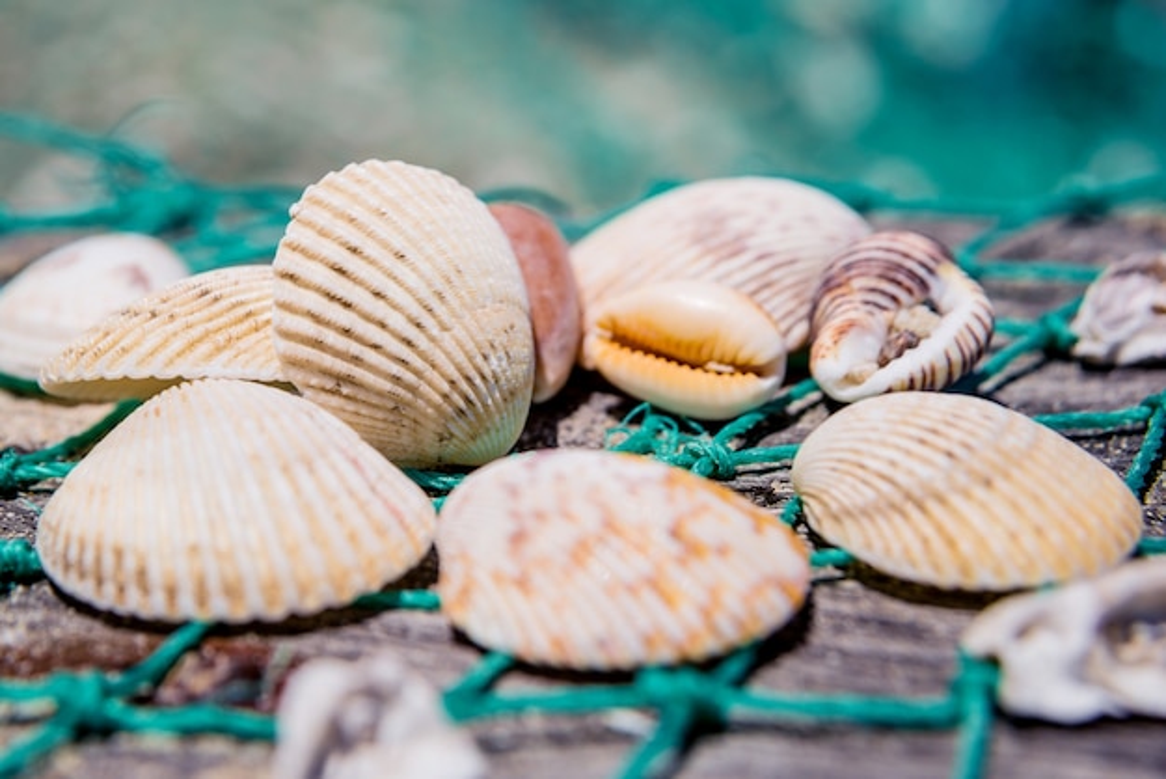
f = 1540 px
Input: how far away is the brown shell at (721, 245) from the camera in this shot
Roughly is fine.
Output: Approx. 21 centimeters.
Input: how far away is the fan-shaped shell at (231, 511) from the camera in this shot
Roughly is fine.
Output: Approx. 15 centimeters.
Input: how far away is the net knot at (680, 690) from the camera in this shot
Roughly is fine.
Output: Approx. 13 centimeters.
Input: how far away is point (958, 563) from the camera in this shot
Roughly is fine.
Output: Approx. 15 centimeters.
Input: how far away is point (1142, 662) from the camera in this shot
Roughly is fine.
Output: Approx. 14 centimeters.
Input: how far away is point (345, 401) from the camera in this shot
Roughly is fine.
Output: Approx. 17 centimeters.
